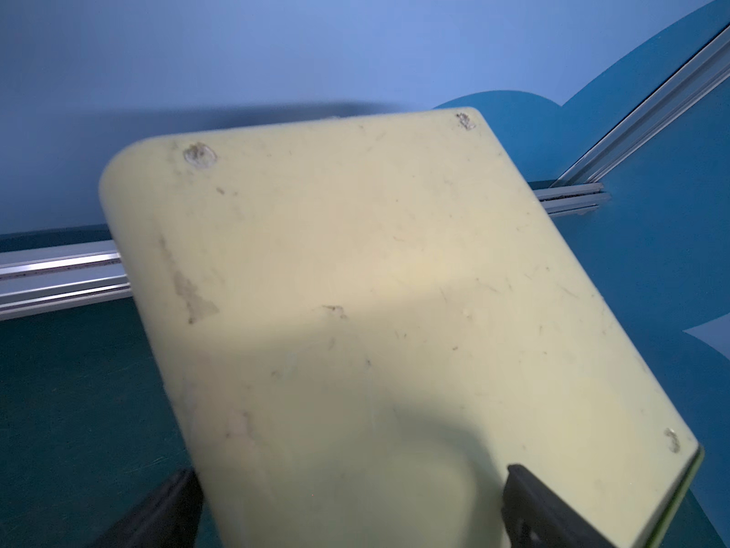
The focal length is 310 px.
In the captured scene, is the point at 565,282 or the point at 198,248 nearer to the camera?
the point at 198,248

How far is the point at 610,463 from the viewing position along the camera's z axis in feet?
0.389

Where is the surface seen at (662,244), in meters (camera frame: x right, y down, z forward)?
(0.451, -0.042, 0.483)

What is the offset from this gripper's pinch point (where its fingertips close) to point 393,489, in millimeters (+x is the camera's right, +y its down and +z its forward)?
(11, 3, -9)

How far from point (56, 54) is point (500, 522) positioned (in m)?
0.279

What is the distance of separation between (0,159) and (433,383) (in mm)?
283

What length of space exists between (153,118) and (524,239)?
238 mm

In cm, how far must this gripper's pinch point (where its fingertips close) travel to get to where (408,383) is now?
2.7

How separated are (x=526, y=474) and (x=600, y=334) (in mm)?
91

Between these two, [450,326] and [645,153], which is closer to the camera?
[450,326]

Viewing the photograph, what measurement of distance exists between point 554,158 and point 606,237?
17.8 centimetres

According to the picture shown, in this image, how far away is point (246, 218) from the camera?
0.102 metres

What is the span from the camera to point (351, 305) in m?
0.103

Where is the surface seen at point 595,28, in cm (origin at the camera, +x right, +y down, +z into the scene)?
(21.1, -21.0, 29.5)

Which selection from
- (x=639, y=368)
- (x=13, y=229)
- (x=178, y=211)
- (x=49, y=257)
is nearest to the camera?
(x=178, y=211)

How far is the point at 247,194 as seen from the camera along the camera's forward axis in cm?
10.5

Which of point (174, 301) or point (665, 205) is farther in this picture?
point (665, 205)

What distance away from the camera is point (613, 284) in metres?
0.540

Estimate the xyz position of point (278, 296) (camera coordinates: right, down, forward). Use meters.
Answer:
(-0.027, 0.007, 0.095)

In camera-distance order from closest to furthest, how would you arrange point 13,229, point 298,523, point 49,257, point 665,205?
1. point 298,523
2. point 49,257
3. point 13,229
4. point 665,205

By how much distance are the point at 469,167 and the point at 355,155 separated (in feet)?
0.196

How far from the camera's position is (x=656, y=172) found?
473mm

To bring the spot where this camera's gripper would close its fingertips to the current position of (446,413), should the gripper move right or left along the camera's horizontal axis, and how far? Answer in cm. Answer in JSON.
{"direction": "right", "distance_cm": 3.0}

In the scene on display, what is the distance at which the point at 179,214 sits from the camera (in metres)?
0.094

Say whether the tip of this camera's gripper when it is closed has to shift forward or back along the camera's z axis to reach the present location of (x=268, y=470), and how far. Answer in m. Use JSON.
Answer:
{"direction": "back", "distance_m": 0.018}

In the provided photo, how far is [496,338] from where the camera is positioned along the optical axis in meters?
0.120

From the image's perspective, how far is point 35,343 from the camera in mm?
251
